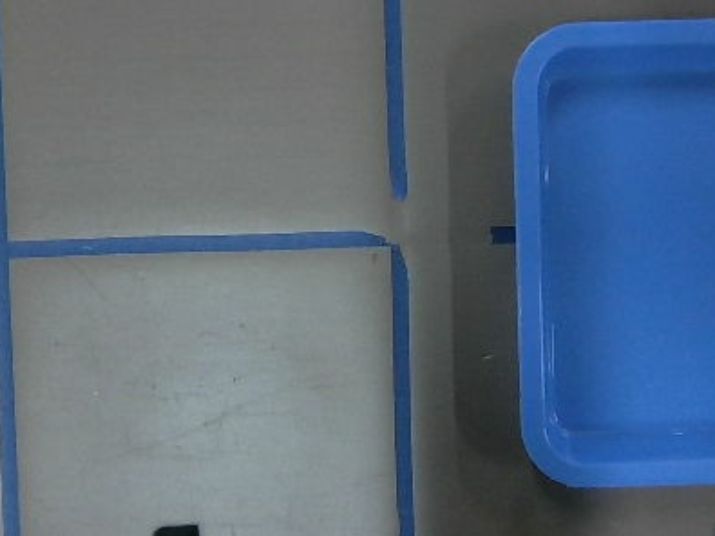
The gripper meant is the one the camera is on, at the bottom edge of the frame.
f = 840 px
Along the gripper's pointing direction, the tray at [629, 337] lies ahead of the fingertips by 34.8 cm.
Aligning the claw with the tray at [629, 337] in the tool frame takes 12.5 cm right and 4.6 cm down.
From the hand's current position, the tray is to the right.
